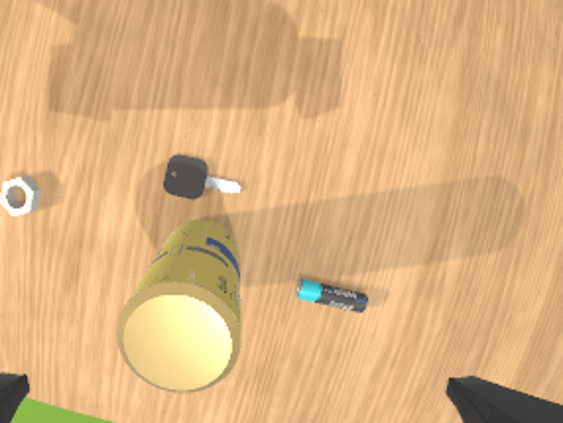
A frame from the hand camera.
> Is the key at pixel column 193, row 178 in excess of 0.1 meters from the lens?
yep
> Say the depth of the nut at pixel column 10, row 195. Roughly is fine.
Its depth is about 0.27 meters.
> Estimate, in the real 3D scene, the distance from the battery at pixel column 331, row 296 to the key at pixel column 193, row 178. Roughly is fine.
Looks like 0.12 meters.
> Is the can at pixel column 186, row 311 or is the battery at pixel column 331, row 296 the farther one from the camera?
I think the battery.
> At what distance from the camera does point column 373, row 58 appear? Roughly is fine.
It's roughly 0.29 meters from the lens.
